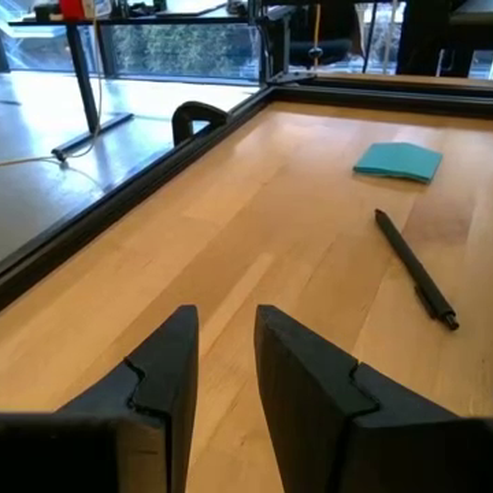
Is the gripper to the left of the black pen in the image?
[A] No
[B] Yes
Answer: [B] Yes
